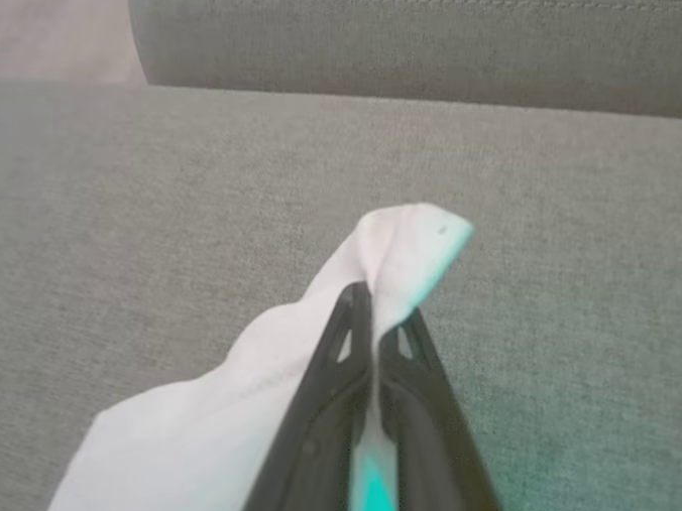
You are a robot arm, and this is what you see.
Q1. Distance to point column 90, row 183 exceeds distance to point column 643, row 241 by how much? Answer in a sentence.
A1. With point column 643, row 241 set to zero depth, point column 90, row 183 sits at 5.8 centimeters.

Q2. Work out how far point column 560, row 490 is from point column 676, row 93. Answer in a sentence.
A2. The estimated distance from point column 676, row 93 to point column 560, row 490 is 22.5 centimeters.

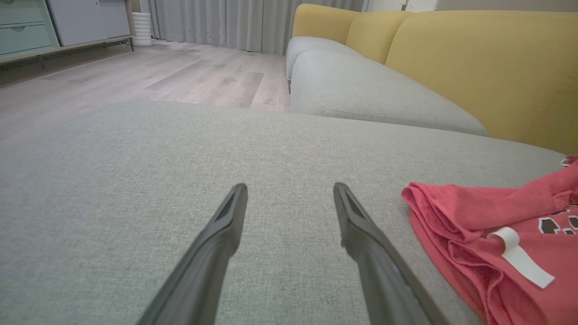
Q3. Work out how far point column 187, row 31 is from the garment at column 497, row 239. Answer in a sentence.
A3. The estimated distance from the garment at column 497, row 239 to point column 187, row 31 is 400.0 centimeters.

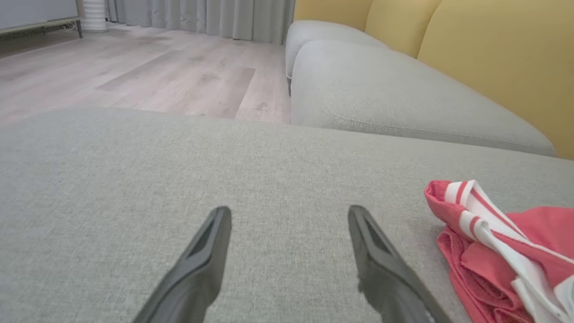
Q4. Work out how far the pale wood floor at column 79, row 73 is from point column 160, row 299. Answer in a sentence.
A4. The estimated distance from point column 160, row 299 to the pale wood floor at column 79, row 73 is 206.8 centimeters.

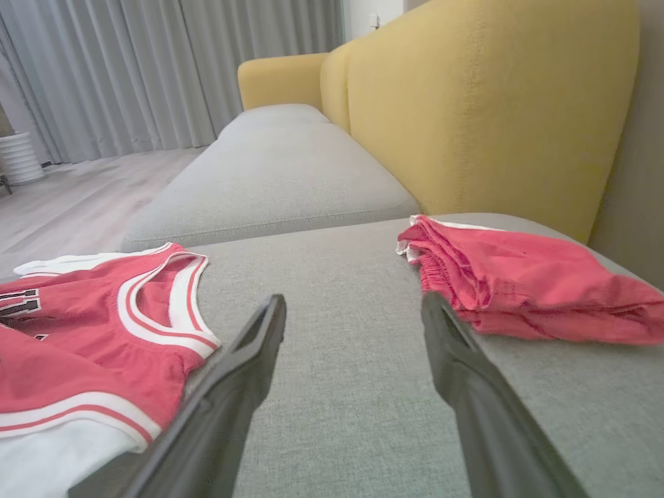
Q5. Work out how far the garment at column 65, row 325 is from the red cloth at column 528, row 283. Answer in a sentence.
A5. The estimated distance from the red cloth at column 528, row 283 to the garment at column 65, row 325 is 34.7 centimeters.

